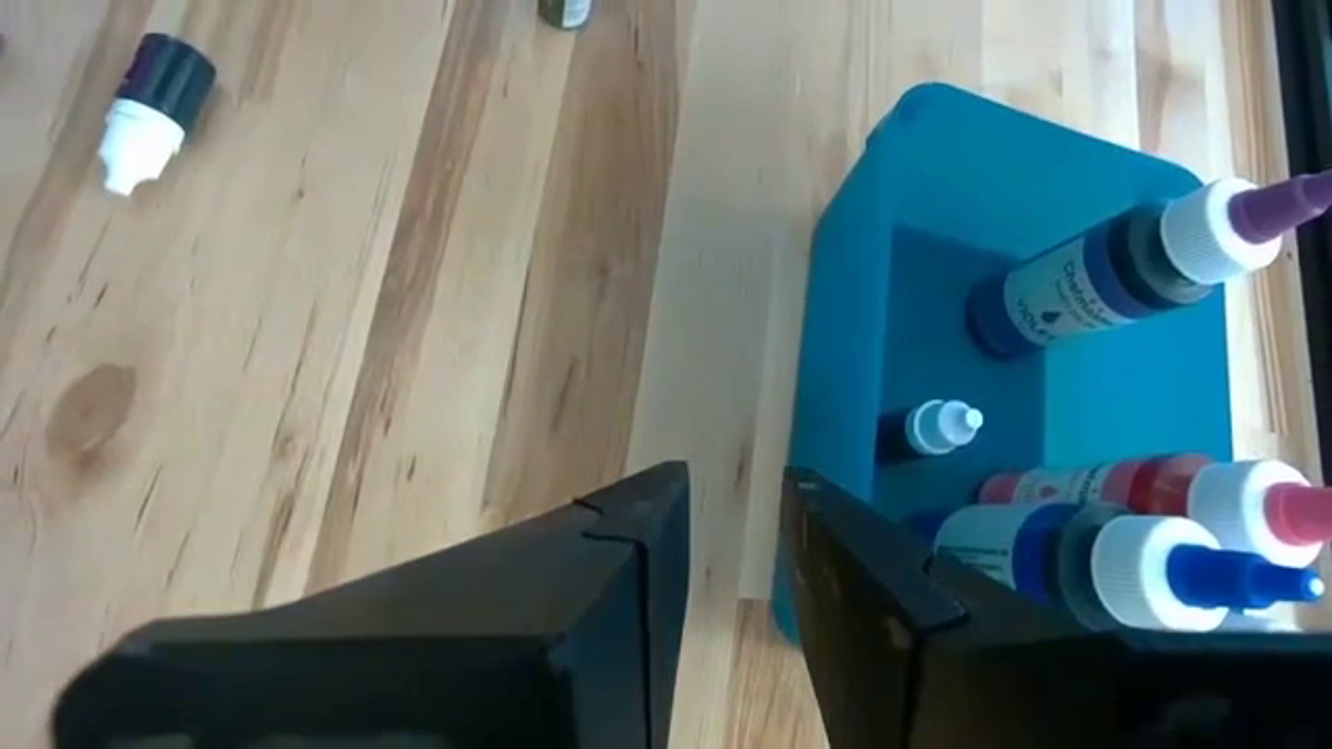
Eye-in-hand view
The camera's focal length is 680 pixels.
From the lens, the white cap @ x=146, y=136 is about 19.3 cm away.
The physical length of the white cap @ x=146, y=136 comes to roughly 2.6 cm.
